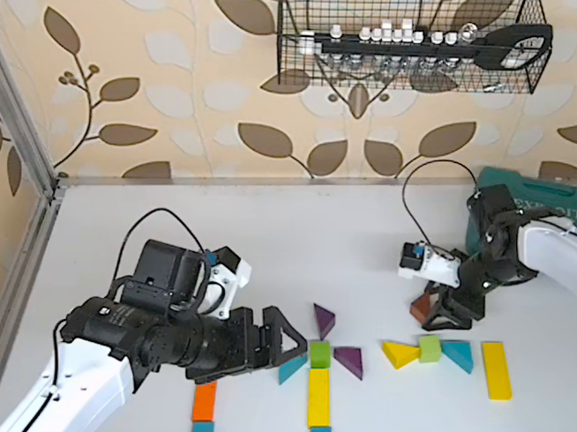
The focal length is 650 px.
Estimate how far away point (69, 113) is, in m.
1.153
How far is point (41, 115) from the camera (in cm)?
116.0
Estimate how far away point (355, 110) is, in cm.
114.1
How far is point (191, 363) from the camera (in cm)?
67.2
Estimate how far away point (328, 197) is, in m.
1.216
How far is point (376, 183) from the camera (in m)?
1.256
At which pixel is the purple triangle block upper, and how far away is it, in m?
(349, 357), 0.981 m
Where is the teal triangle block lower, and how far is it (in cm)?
(461, 353), 97.5 cm
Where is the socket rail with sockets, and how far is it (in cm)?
(401, 47), 83.5 cm
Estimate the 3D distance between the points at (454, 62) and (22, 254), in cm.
82.8
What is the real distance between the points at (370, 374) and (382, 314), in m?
0.107
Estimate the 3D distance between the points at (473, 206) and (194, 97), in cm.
51.2
